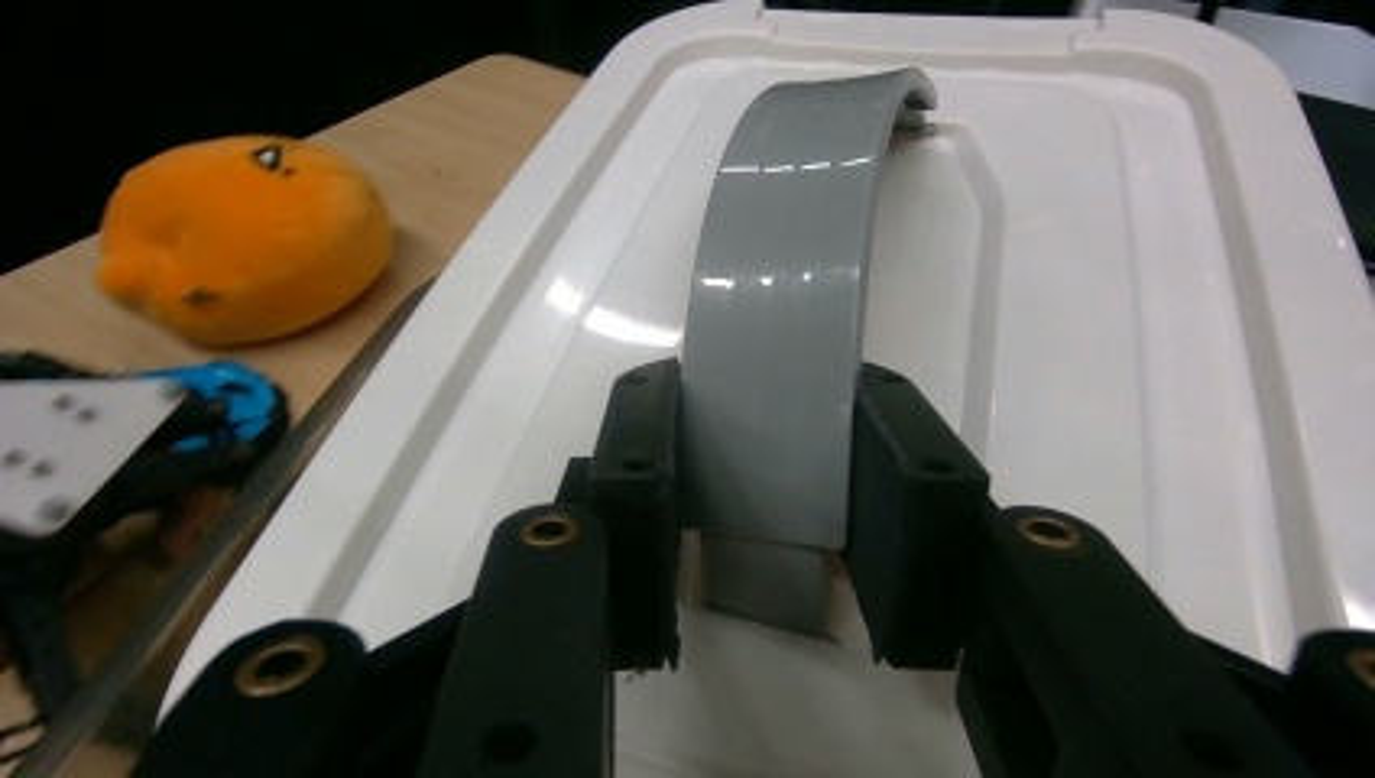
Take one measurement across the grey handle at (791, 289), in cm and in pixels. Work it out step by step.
Actual size ≈ 8.4 cm
Edge pixels: (728, 610), (834, 79)
Size in the image = sqrt((834 - 728)^2 + (610 - 79)^2) = 541 px
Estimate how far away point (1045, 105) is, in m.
0.18
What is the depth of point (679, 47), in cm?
21.1
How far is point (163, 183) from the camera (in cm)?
35.6
